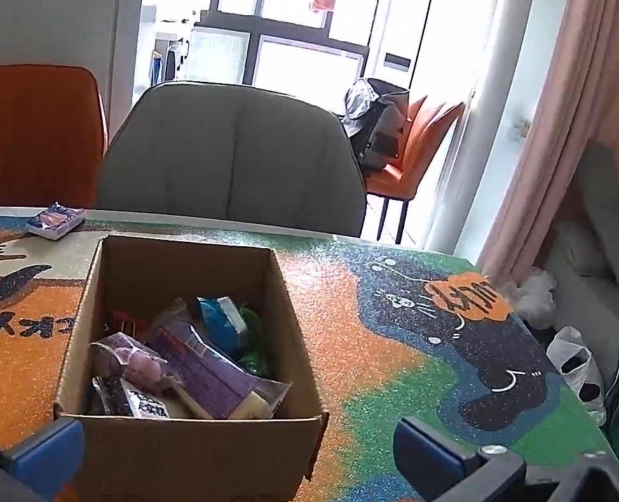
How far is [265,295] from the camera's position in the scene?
0.418 m

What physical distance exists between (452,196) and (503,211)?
0.243 metres

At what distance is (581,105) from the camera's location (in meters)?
1.735

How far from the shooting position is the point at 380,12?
10.033 ft

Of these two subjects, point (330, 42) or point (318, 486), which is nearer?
point (318, 486)

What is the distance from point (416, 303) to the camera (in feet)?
1.995

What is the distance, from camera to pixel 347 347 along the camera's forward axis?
49.1cm

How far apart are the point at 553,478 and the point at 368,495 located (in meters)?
0.285

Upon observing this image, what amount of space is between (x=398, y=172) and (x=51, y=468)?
214.0 centimetres

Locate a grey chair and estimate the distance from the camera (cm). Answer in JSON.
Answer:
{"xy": [233, 158], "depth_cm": 85.2}

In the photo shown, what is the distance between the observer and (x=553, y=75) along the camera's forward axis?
171.5cm

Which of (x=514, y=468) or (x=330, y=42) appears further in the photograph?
(x=330, y=42)

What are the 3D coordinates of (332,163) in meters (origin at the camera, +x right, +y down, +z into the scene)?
(0.043, -0.158, 0.847)

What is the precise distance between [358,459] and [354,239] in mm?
414

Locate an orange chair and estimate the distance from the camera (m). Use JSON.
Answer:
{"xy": [4, 132], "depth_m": 0.821}

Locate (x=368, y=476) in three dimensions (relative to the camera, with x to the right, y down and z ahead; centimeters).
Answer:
(5.2, 17.8, 34.7)

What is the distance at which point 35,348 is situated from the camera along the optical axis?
369 mm

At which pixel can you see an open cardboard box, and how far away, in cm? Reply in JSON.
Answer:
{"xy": [131, 456], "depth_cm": 23.3}

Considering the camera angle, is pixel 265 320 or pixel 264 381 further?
pixel 265 320

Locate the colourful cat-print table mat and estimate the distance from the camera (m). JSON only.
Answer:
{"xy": [373, 342], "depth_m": 0.509}

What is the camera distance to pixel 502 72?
71.47 inches
